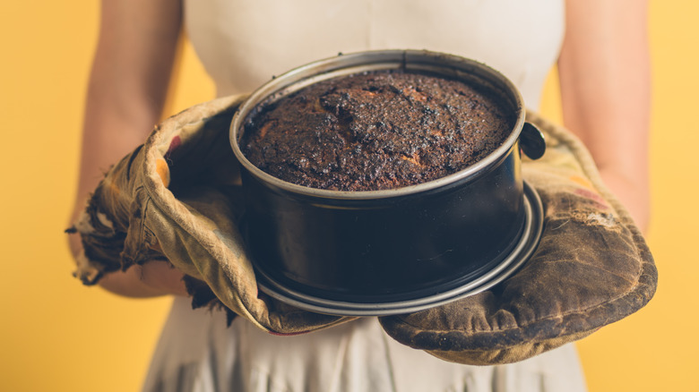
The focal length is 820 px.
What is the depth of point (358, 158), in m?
0.544
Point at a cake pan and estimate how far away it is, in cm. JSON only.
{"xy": [389, 219], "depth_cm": 49.9}
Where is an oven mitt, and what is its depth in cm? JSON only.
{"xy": [185, 219], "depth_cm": 54.0}
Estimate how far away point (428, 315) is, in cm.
53.4
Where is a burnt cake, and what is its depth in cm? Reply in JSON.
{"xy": [376, 130], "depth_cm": 55.8}
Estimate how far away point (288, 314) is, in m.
0.556
